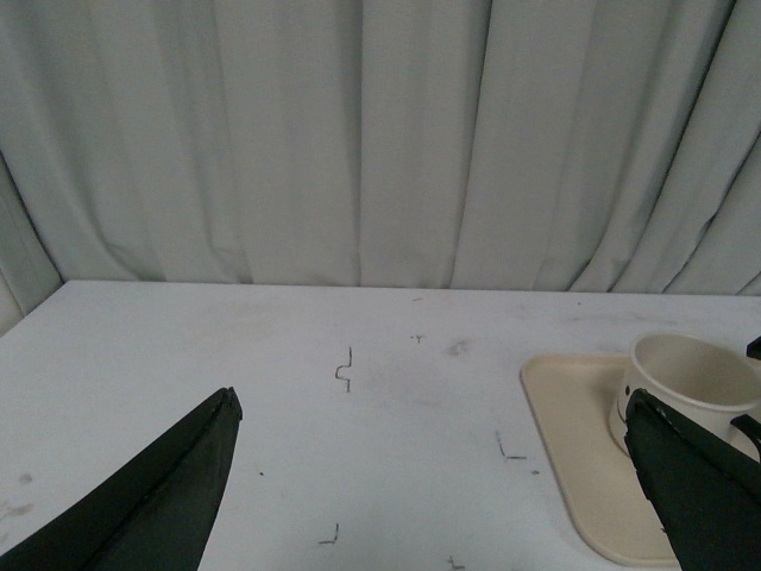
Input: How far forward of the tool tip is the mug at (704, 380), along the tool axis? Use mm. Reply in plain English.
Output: Along where the gripper points, the separation between its tips and the mug at (704, 380) is 231 mm.
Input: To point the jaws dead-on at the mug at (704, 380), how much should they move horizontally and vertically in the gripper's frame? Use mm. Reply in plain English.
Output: In the tool frame, pointing the fingers straight at the mug at (704, 380) calls for a shift of 267 mm to the right and 195 mm down.
